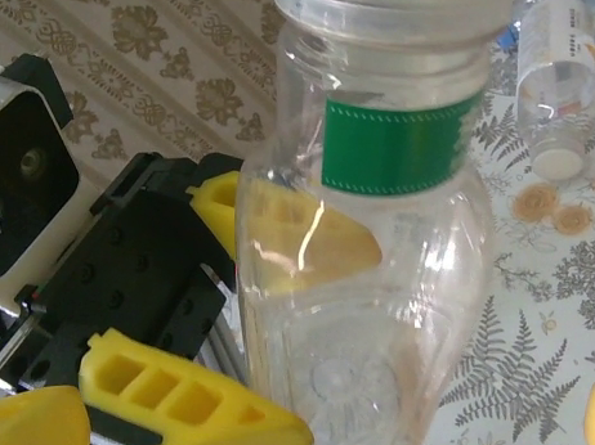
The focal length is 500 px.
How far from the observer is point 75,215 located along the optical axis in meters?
0.178

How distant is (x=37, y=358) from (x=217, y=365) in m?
0.495

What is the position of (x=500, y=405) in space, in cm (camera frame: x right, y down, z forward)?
(14.4, 13.0, 34.7)

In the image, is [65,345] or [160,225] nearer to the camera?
[65,345]

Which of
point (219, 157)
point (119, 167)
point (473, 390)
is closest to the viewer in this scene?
point (219, 157)

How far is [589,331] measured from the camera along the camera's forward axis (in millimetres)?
330

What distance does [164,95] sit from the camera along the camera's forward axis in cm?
68.6

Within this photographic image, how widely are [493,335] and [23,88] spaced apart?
1.167 ft

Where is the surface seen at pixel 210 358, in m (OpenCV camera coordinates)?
(-0.111, 0.174, 0.655)

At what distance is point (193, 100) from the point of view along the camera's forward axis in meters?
0.702

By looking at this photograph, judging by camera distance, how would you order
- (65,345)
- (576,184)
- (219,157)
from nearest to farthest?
(65,345), (219,157), (576,184)

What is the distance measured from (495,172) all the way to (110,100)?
1.593 feet

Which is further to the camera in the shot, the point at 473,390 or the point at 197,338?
the point at 473,390

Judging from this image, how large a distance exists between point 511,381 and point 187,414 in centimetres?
28.9

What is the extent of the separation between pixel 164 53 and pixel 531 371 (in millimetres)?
572

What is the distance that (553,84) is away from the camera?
0.406m

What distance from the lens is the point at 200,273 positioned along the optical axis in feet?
0.693

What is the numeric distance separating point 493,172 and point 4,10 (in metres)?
0.572

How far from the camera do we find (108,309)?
0.579 ft

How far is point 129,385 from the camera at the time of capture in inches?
5.39

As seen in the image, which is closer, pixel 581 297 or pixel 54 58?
pixel 581 297

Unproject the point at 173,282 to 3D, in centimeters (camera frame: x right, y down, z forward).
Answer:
(-4.8, 2.3, 20.0)

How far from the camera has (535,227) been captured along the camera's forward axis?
1.337 ft
